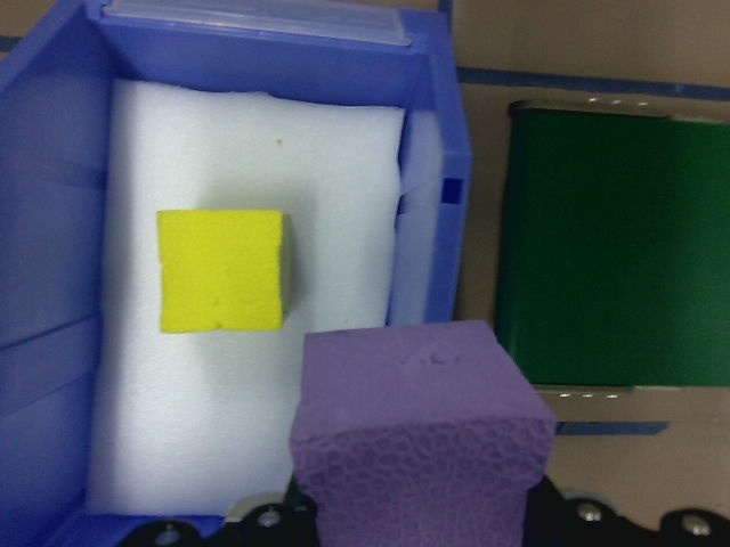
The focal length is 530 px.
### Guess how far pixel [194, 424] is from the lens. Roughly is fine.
approximately 12 inches

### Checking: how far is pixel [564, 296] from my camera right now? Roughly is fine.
approximately 11 inches

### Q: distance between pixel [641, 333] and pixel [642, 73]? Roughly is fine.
approximately 7 inches

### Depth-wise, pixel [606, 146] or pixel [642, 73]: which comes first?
pixel [606, 146]

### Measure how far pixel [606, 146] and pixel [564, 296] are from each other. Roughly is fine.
approximately 3 inches

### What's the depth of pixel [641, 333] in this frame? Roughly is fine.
approximately 12 inches

